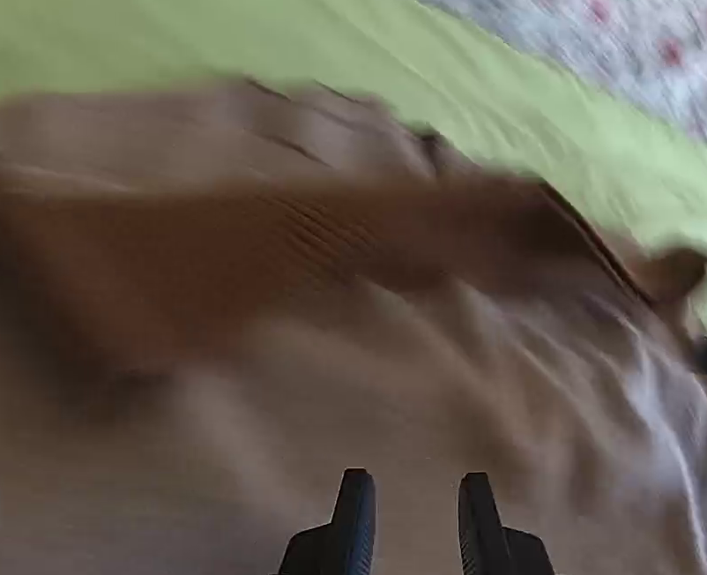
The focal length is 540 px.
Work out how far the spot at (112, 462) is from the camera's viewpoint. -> 5.9 inches
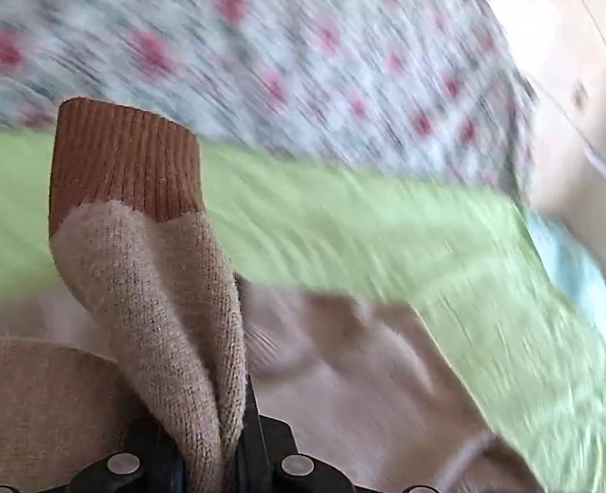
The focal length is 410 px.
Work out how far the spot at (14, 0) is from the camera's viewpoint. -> 10.3 inches
